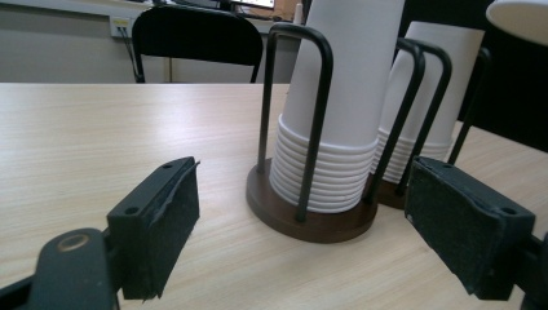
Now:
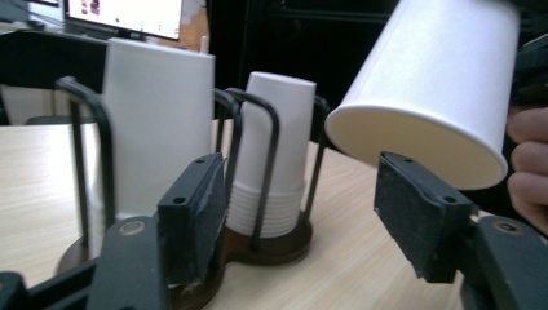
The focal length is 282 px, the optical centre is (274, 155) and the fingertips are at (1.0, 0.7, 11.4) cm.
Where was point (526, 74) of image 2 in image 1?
out of view
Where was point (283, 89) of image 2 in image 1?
[451, 38]
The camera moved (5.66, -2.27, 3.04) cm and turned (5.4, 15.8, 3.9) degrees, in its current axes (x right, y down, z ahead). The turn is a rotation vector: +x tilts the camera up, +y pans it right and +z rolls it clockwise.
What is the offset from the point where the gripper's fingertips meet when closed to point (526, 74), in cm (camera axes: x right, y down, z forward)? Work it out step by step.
Match in image 1: out of view, so can't triangulate
Depth by eye ≈ 16.2 cm
Right of the camera ≈ 14.7 cm
Down from the camera ≈ -4.7 cm
Offset = (right, down, depth) - fingertips = (14.7, -4.7, 16.2) - (1.0, 0.7, 11.4) = (13.7, -5.4, 4.8) cm
Is that point where the fingertips would close? no
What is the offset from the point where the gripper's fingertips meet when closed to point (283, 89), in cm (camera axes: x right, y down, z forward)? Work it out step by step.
Match in image 1: (451, 38)
Lens distortion: small
Corrected for the turn = (451, 38) rotated by (-5.4, -15.8, -3.9) degrees = (347, 72)
Disparity in x = 347 - 283 = 64 px
Pixels from centre = 347 - 274 = 73 px
Depth = (focal length × move right - pixels from centre × move ahead) / disparity = (282 × 5.66 - 73 × 3.04) / 64 = (1596.12 - 221.92) / 64 = 1374.2 / 64 = 21.5 cm
Right of the camera = (x - centre x) × depth / focal length = (283 - 274) × 21.5 / 282 = 0.7 cm
Down from the camera = (y - centre y) × depth / focal length = (89 - 155) × 21.5 / 282 = -5.0 cm
Offset = (right, down, depth) - fingertips = (0.7, -5.0, 21.5) - (1.0, 0.7, 11.4) = (-0.3, -5.7, 10.1) cm
Is that point where the fingertips would close? no
